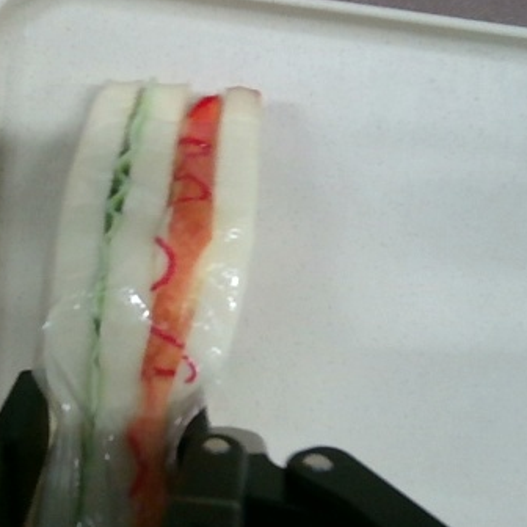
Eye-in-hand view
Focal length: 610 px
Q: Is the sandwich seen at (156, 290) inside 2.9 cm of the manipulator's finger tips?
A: no
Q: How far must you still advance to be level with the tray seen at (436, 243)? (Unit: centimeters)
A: 5.3 cm
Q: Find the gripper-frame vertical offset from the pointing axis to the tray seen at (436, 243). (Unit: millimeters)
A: 30 mm up
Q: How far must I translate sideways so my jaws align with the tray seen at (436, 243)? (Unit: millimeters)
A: 98 mm right
